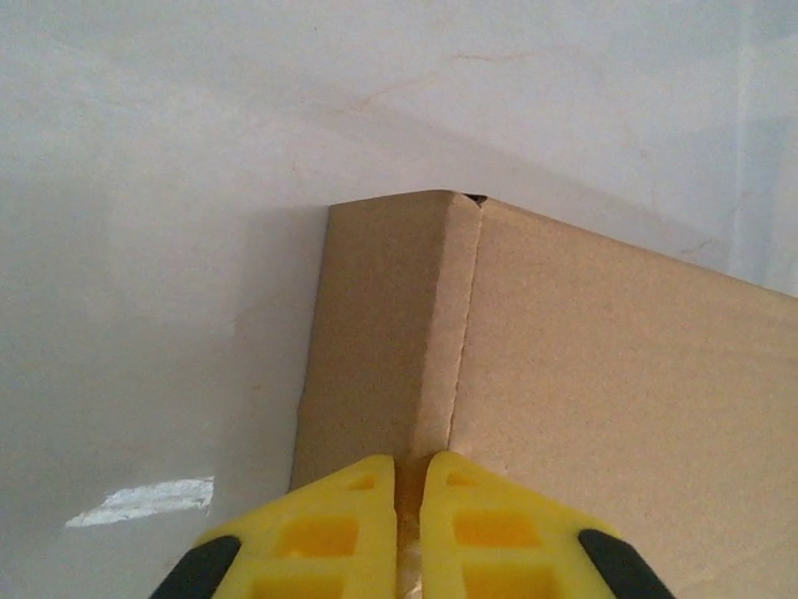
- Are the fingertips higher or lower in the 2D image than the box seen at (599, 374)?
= Lower.
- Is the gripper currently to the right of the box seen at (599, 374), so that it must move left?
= No.
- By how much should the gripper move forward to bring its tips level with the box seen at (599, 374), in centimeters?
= 2.9
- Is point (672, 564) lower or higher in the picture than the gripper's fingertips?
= Lower.
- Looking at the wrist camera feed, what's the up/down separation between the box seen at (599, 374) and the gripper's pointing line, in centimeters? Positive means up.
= 0.5
